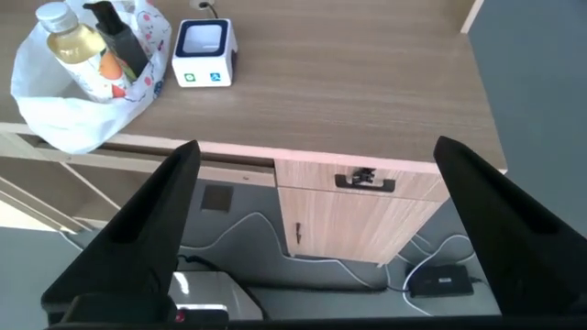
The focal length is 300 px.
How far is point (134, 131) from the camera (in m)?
0.476
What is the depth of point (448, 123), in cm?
48.3
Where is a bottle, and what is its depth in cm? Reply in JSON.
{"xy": [76, 44], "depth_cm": 42.4}
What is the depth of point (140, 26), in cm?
54.4
